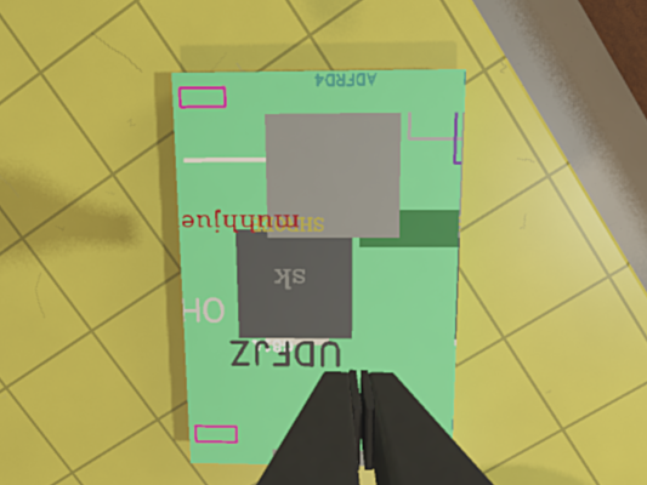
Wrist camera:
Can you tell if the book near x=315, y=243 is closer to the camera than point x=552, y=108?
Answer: Yes.
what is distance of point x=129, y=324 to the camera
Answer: ~27.3 centimetres.
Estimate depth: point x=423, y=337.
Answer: ~24.8 centimetres.
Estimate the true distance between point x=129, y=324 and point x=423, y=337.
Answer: ~14.6 centimetres.
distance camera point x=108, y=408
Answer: ~28.2 centimetres.
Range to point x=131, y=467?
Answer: ~28.8 centimetres.
